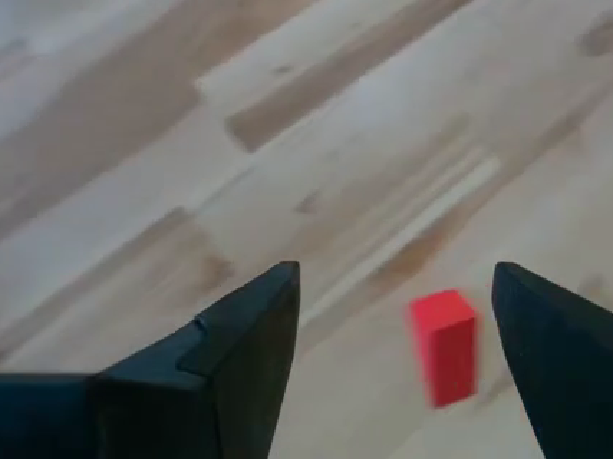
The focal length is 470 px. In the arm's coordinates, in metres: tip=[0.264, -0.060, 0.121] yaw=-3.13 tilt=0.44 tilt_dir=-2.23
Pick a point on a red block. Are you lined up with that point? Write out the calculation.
Red block: pixel (445, 347)
Going straight down, the gripper lands at: (306, 240)
Gap right in the image: about 0.074 m
Gap up in the image: about -0.060 m
Image right, in the arm's axes = (cos(yaw), sin(yaw)) = (cos(-3.13), sin(-3.13)) = (-1.000, -0.012)
Image up, in the arm's axes = (-sin(yaw), cos(yaw)) = (0.012, -1.000)
Move = gap right * image right + gap up * image up = 0.074 * (-1.000, -0.012) + (-0.060) * (0.012, -1.000) = (-0.075, 0.059) m
New position = tip + move = (0.264, -0.060) + (-0.075, 0.059) = (0.189, -0.001) m
Distance to move = sqrt((-0.075)^2 + 0.059^2) = 0.095 m
Lined up (within 0.02 m)? 0.095 >= 0.02, so no
